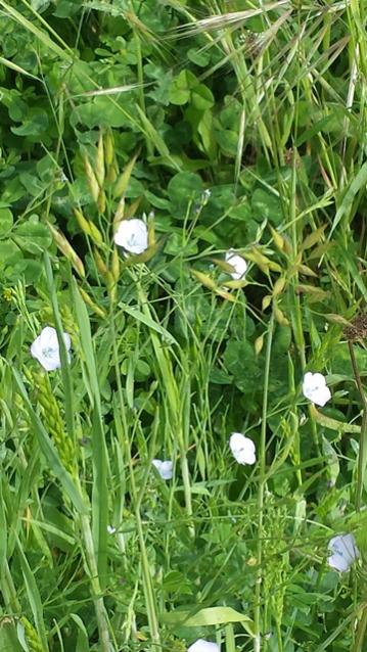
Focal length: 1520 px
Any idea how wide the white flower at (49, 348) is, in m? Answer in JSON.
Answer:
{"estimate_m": 0.021}
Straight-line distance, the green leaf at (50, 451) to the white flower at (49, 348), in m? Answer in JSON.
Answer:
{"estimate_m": 0.111}
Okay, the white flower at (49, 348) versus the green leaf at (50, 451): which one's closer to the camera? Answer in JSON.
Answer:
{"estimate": "green leaf"}
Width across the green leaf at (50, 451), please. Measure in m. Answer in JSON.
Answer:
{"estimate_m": 0.006}
